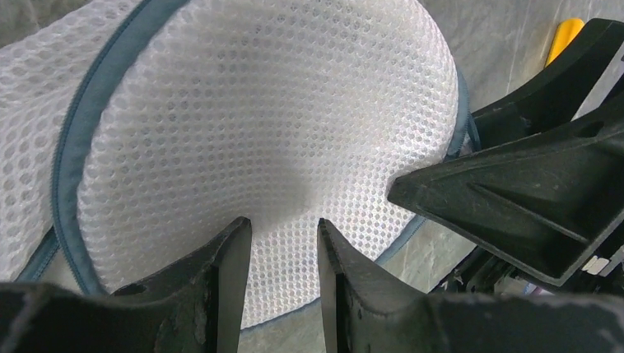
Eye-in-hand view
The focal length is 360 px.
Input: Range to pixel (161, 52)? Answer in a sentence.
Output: It's about 0.093m away.
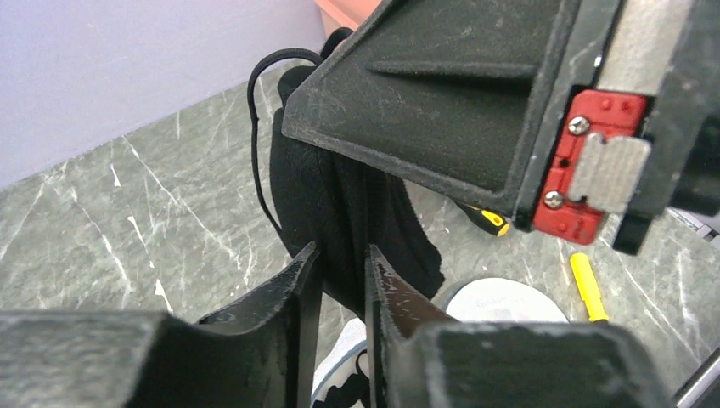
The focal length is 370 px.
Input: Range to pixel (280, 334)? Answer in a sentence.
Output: It's about 0.071m away.
